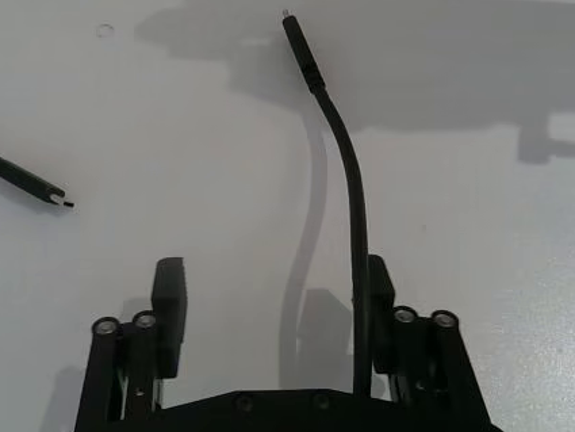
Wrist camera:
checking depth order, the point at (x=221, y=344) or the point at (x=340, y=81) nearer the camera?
the point at (x=221, y=344)
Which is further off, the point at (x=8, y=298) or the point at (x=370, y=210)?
the point at (x=370, y=210)
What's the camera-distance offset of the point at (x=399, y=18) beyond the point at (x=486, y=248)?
5.3 cm
